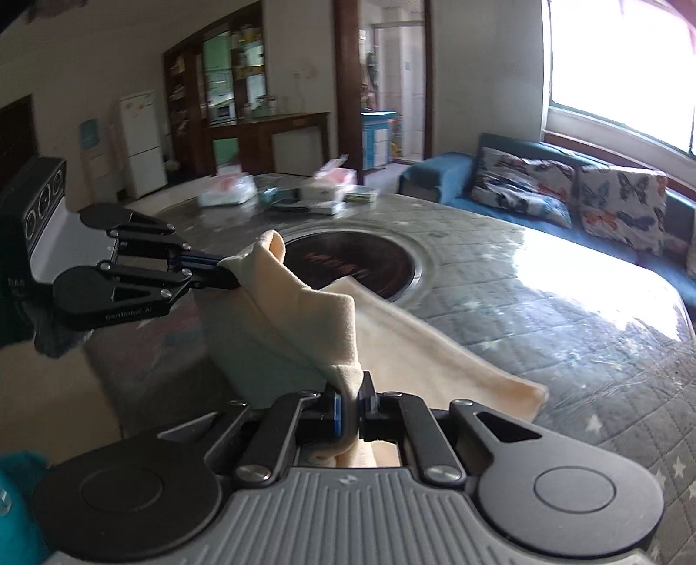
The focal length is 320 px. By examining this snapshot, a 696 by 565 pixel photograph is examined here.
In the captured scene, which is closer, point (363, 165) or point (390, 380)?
point (390, 380)

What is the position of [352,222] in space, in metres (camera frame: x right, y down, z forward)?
(0.007, -0.154, 0.620)

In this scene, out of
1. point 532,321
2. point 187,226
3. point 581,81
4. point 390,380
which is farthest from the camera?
point 581,81

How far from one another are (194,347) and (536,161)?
6.670ft

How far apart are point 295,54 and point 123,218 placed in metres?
3.02

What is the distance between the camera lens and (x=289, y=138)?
2.64m

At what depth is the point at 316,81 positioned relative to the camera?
2357mm

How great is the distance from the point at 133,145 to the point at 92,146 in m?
0.71

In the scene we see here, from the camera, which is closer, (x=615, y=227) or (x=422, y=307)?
(x=422, y=307)

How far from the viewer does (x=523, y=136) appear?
1.72m

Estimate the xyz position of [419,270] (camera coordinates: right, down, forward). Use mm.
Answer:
(102, -44, 463)

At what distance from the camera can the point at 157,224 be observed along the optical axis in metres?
0.24

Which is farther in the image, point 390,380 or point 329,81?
point 329,81

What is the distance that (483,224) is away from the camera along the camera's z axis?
60.5 cm

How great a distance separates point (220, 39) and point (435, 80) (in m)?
3.10

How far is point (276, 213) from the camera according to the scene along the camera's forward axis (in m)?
0.67

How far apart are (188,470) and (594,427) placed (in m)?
0.33

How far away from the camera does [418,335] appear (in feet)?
1.11

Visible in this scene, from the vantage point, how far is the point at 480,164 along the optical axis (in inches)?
70.72

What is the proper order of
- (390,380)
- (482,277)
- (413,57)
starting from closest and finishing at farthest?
(390,380) < (482,277) < (413,57)

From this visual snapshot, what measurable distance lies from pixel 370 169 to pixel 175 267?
11.885 ft

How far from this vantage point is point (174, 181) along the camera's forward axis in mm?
4026

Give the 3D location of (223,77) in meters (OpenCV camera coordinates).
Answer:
(-1.884, -3.361, 3.717)
